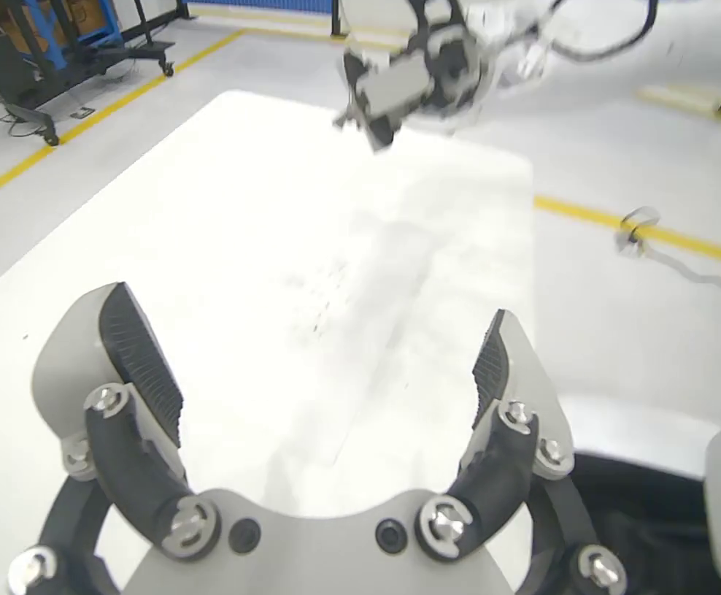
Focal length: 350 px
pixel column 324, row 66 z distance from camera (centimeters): 242
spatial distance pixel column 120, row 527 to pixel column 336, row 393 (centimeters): 20
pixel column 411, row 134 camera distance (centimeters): 63
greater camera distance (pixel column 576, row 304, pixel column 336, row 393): pixel column 576, row 304
